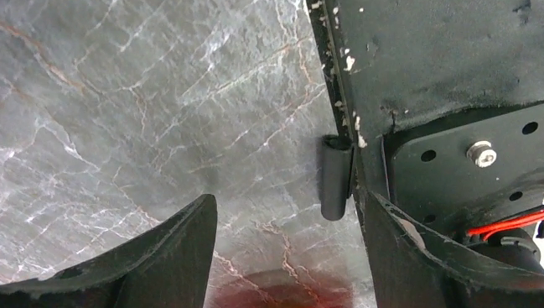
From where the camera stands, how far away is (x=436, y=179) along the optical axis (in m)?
0.152

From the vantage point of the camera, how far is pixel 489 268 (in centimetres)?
7.0

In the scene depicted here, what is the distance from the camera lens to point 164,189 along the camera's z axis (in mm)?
153

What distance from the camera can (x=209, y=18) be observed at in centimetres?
11.1

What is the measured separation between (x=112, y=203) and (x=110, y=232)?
0.020 m

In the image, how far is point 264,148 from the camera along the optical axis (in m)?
0.144

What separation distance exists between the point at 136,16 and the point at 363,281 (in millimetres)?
182

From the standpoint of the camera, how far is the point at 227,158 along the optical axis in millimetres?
145

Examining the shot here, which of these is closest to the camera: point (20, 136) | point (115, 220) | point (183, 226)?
point (183, 226)

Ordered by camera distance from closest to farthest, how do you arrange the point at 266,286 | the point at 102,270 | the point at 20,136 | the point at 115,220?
the point at 102,270 → the point at 20,136 → the point at 115,220 → the point at 266,286

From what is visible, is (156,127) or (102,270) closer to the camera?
(102,270)

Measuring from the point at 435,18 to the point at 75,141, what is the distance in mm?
131

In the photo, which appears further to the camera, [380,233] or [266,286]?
[266,286]

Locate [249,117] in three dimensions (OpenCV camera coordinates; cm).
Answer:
(-0.8, -1.4, 13.4)

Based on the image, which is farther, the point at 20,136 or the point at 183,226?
the point at 20,136

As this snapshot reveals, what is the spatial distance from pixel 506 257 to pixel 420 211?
43 millimetres

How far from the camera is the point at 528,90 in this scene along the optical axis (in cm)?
12.9

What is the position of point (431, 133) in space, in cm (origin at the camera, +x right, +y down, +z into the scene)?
(6.2, -0.8, 13.6)

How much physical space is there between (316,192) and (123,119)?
0.084 metres

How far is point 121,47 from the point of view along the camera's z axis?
0.376 feet

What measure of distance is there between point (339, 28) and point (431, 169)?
0.074 m

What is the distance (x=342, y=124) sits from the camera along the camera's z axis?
0.456 ft

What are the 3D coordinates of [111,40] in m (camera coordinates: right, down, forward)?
(-0.049, -0.035, 0.113)
